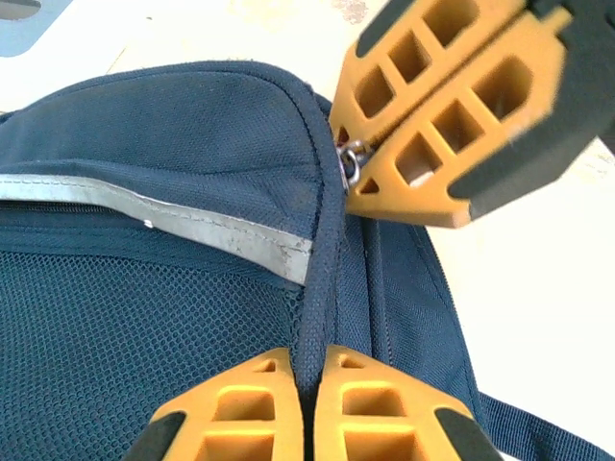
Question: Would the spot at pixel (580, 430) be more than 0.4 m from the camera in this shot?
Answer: no

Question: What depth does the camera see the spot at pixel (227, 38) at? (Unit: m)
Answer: 0.365 m

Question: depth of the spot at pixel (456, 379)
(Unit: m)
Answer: 0.175 m

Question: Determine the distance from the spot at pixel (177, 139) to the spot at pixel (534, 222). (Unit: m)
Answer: 0.246 m

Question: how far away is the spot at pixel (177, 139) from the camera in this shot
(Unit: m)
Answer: 0.113 m

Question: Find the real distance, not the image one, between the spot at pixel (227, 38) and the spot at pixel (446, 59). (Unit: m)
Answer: 0.334 m

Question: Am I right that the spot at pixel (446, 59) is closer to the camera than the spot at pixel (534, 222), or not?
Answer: yes

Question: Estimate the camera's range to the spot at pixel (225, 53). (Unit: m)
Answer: 0.354 m

